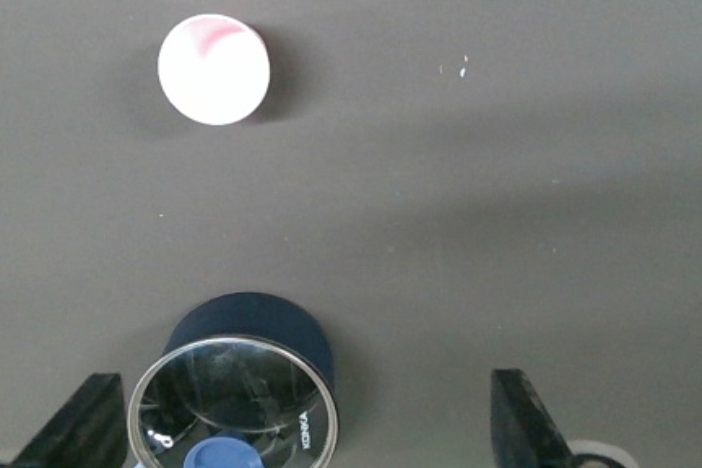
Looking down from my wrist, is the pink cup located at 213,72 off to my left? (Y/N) Y
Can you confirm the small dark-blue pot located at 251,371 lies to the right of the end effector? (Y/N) N
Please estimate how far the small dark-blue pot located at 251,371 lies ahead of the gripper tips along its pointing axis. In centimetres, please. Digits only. 35.1
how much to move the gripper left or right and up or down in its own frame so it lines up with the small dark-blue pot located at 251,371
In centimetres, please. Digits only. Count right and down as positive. -7.3, 13.4
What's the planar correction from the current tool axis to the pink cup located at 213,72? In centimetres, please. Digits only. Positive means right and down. -8.7, -10.9
